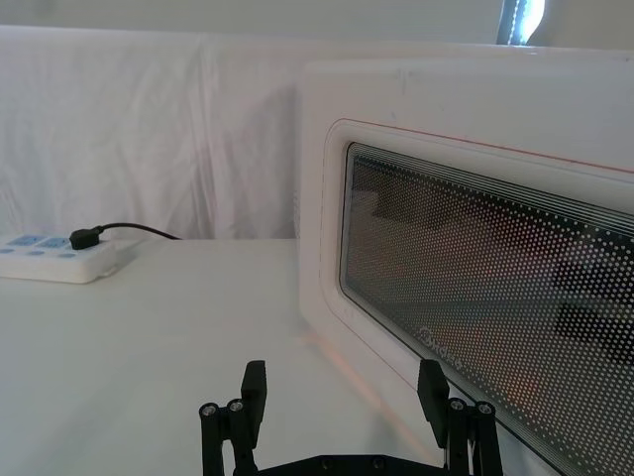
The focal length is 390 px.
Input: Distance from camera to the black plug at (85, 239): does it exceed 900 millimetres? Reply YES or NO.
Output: NO
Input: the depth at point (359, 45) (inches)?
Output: 24.1
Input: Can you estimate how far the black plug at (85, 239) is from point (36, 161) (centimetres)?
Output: 22.2
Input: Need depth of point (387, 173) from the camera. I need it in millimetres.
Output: 262
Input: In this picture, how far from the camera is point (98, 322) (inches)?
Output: 15.6
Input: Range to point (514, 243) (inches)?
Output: 7.5
